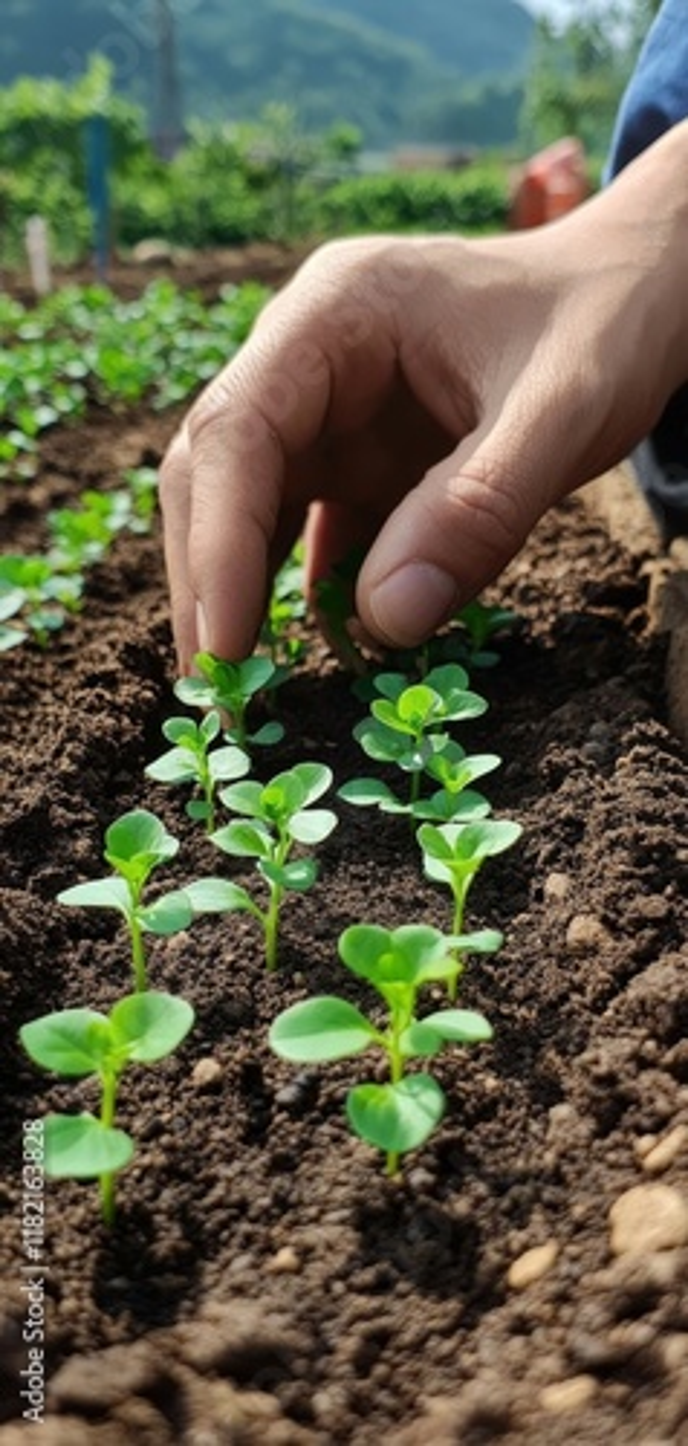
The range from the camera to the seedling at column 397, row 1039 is eighteen inches.
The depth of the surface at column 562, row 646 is twenty-six inches.
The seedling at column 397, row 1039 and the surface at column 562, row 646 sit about nine inches from each other.
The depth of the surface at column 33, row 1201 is eighteen inches.
